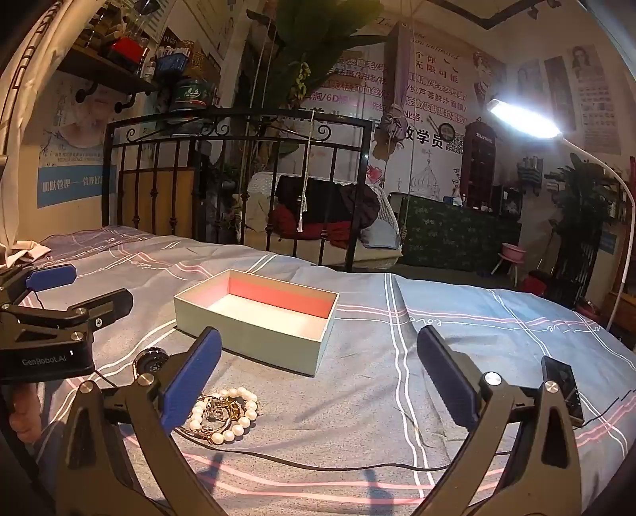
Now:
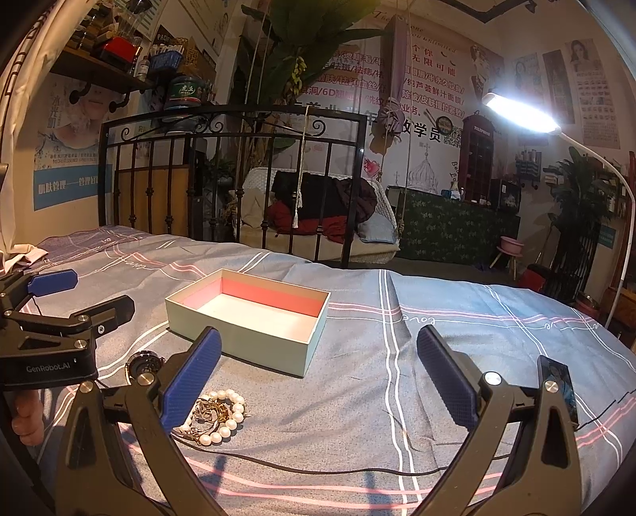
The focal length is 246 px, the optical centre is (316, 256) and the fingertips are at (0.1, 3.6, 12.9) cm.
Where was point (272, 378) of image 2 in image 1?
[283, 377]
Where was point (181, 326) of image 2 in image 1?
[189, 324]
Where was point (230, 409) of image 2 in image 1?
[242, 407]
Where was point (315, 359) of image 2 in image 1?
[325, 359]
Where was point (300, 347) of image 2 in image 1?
[313, 346]
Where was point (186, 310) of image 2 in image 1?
[196, 308]
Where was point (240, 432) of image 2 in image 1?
[253, 430]
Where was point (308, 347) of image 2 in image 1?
[320, 346]
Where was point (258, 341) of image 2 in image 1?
[272, 339]
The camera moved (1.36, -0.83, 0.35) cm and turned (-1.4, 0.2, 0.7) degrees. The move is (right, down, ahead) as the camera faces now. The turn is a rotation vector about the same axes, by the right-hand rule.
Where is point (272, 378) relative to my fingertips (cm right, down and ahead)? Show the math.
Match in image 1: (283, 377)
Lens distortion: too large to triangulate
Depth: about 24.3 cm
Right of the camera: about -4.9 cm
Down from the camera: about 13.4 cm
From the fingertips = (right, down, depth) - fingertips = (-4.9, 13.4, 24.3) - (0.1, 3.6, 12.9) = (-5.0, 9.8, 11.4) cm
Between the fingers? no
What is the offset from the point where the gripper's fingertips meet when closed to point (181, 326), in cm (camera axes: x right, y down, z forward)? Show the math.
Match in image 1: (189, 324)
Lens distortion: too large to triangulate
Depth: about 27.8 cm
Right of the camera: about -17.8 cm
Down from the camera: about 9.1 cm
From the fingertips = (right, down, depth) - fingertips = (-17.8, 9.1, 27.8) - (0.1, 3.6, 12.9) = (-17.9, 5.5, 14.9) cm
Between the fingers? no
